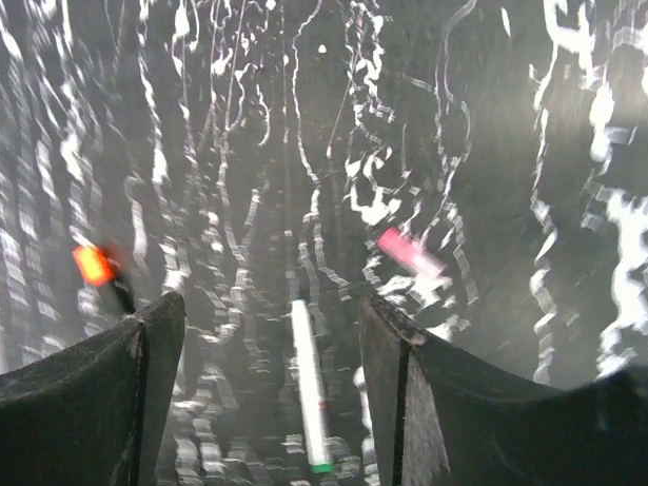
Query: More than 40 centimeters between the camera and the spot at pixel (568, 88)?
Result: nope
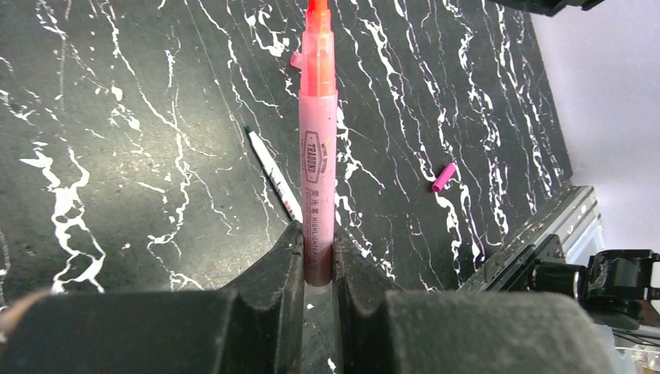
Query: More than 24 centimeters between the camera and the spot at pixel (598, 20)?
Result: yep
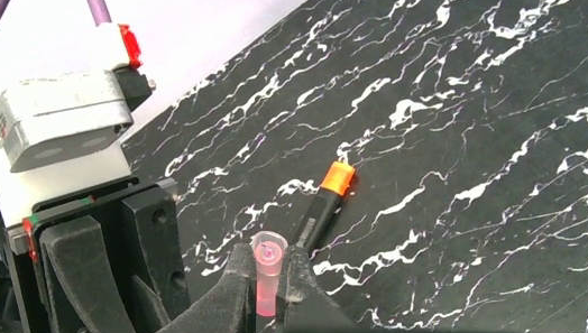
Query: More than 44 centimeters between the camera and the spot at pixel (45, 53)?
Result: yep
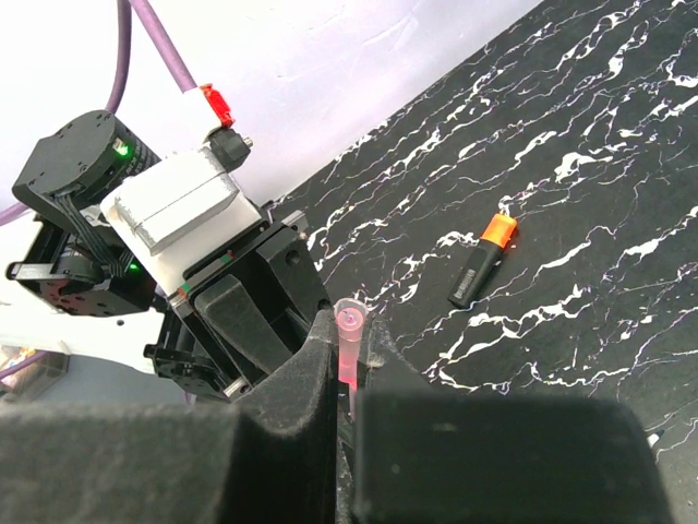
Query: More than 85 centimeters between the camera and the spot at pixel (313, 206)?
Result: nope
